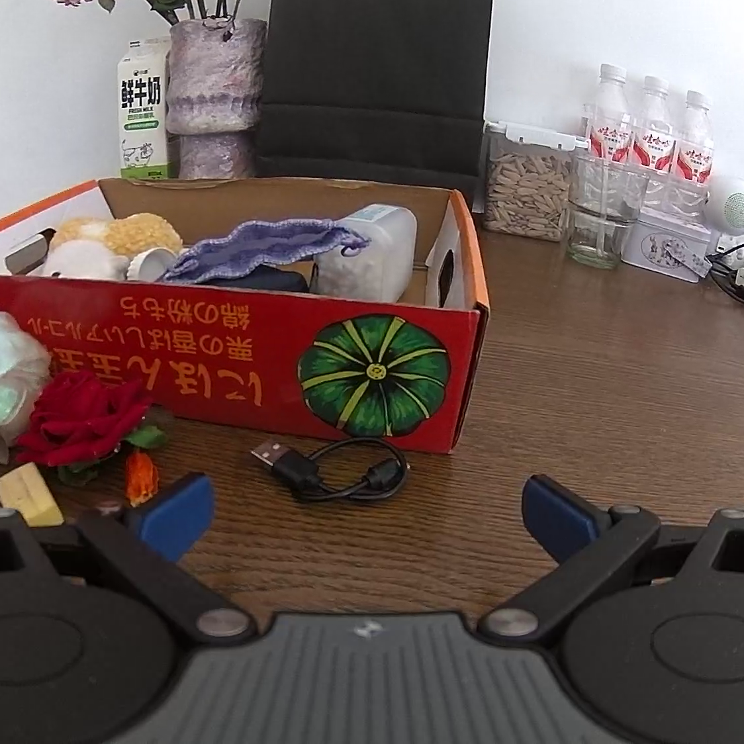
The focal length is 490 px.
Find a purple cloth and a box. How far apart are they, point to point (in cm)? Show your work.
Purple cloth: pixel (256, 243), depth ≈ 21.5 cm
Box: pixel (227, 357), depth ≈ 19.5 cm
Offset across the image ≈ 5.2 cm
Depth offset = 21.5 - 19.5 = 2.0 cm
Straight-line distance = √(offset across the image² + depth offset²) = √(5.2² + 2.0²) = 5.6 cm
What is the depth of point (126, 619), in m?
0.052
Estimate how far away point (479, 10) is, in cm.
40.3
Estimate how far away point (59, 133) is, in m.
0.673
